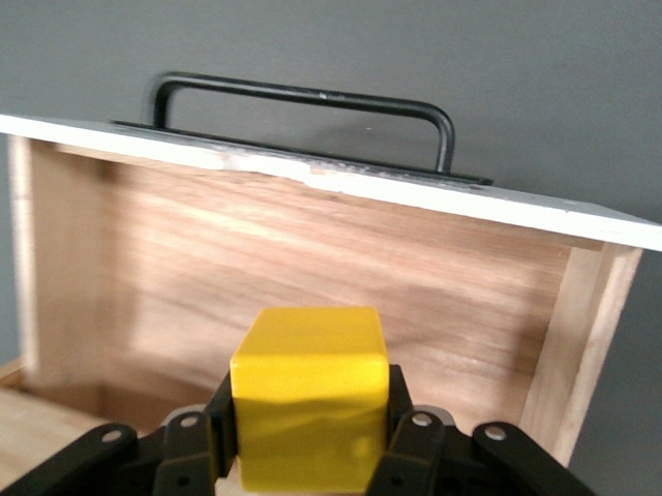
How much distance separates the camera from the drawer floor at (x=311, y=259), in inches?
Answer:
9.6 inches or so.
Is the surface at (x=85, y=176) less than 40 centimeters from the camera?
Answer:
yes
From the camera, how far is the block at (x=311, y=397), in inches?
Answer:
Close to 5.0 inches.
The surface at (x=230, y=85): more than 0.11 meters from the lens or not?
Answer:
yes
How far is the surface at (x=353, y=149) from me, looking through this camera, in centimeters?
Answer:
Approximately 33.7 centimeters.
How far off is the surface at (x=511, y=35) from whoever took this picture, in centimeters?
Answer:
Estimated at 29.0 centimeters.
